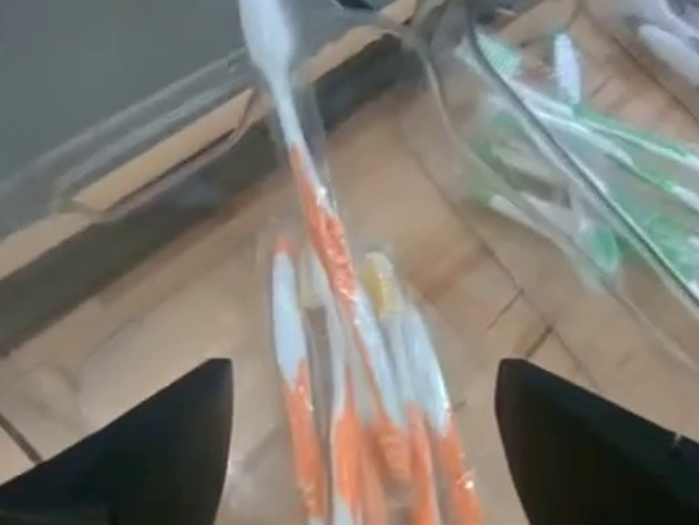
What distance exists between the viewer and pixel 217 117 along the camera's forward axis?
0.914 feet

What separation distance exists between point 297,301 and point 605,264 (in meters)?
0.157

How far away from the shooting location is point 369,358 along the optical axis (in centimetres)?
23.8

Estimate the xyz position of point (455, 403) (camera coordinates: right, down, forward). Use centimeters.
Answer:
(4.5, 6.0, 25.6)

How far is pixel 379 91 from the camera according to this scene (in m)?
0.322

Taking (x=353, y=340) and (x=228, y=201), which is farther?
(x=228, y=201)

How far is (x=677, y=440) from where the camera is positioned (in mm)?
75

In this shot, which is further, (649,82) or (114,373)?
(649,82)

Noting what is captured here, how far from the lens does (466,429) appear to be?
0.251 metres

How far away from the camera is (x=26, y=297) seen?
23.2cm

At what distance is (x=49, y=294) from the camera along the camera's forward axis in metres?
0.237

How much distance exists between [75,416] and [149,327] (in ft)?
0.146

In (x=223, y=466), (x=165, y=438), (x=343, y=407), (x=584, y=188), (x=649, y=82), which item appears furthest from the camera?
(x=649, y=82)

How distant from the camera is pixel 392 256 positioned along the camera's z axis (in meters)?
0.280

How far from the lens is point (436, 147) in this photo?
1.023 feet

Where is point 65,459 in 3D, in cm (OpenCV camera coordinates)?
(-3.2, 2.2, 6.4)

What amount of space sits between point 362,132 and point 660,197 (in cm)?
15.1

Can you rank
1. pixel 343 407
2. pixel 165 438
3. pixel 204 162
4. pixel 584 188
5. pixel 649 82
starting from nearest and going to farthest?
pixel 165 438 < pixel 343 407 < pixel 204 162 < pixel 584 188 < pixel 649 82

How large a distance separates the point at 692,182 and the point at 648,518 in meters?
0.281

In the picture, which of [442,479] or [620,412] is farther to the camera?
[442,479]

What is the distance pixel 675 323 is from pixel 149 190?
0.254m

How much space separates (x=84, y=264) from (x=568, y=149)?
0.749 feet

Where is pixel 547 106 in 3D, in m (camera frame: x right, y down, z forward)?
(0.095, -0.075, 0.297)
